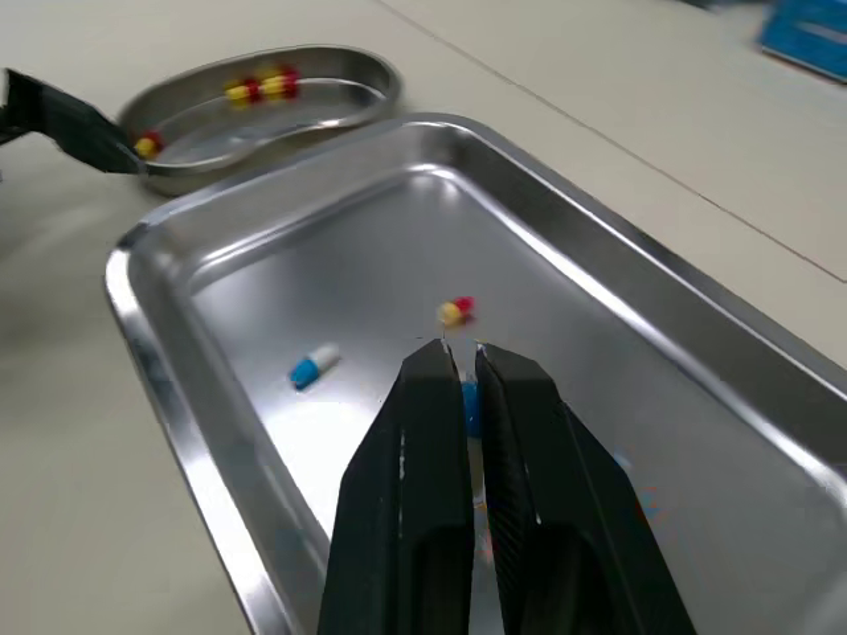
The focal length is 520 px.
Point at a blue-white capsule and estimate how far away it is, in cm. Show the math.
Position in the image: (322, 357)
Edges: (292, 382), (337, 347)
Size in pixels = sqrt((337 - 292)^2 + (382 - 347)^2) = 57 px
Actual size ≈ 2.5 cm
Distance = focal length * actual size / size in pixels = 520 * 2.5 / 57 = 22.8 cm
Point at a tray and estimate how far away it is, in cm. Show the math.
Position in the image: (213, 135)
Edges: (157, 142), (382, 60)
Size in pixels = sqrt((382 - 157)^2 + (142 - 60)^2) = 239 px
Actual size ≈ 15.5 cm
Distance = focal length * actual size / size in pixels = 520 * 15.5 / 239 = 33.7 cm
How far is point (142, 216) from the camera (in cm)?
28.5
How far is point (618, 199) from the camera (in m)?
0.29
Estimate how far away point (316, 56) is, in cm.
36.0
